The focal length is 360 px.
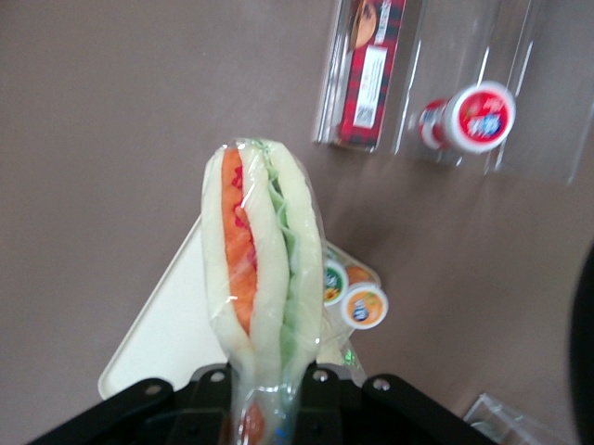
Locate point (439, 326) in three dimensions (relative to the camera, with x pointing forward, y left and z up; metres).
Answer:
(0.520, -0.202, -0.152)

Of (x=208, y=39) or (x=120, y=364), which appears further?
(x=120, y=364)

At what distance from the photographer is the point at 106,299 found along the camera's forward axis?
0.502 m

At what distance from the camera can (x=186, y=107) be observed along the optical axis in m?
0.453

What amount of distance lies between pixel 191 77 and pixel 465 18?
1.137 feet

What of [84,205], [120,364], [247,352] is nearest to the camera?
[247,352]

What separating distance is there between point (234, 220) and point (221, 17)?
15.37 inches

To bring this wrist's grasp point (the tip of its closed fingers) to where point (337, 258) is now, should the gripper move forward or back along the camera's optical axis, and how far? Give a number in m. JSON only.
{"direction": "forward", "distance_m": 0.329}

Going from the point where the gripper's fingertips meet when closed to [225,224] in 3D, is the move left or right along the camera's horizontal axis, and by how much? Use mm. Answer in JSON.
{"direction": "left", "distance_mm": 20}

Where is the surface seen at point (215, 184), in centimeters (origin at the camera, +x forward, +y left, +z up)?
(15.1, 3.6, 1.6)

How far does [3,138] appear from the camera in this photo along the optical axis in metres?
0.456

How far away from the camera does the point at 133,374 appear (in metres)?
0.524

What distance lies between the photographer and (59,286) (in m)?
0.497

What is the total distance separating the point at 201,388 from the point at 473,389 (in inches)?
22.34

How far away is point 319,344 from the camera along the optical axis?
126 mm

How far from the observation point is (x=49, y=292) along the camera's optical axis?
498 millimetres

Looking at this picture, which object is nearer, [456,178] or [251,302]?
[251,302]

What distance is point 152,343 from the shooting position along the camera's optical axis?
0.514 metres

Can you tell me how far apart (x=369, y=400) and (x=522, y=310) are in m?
0.523

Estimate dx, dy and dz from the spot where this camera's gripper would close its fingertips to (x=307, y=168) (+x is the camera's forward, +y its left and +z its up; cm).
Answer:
(31.6, -1.8, 12.5)

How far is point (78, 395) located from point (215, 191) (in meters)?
0.555

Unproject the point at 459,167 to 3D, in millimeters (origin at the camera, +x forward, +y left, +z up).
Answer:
(474, -211, 74)

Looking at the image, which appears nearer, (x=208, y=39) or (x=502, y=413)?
(x=208, y=39)

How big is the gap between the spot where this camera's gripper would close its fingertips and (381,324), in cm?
39.6

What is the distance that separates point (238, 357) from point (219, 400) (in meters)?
0.024

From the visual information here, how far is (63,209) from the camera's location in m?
0.476

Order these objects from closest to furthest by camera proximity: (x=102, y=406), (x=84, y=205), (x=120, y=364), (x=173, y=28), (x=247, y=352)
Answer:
(x=102, y=406) → (x=247, y=352) → (x=173, y=28) → (x=84, y=205) → (x=120, y=364)
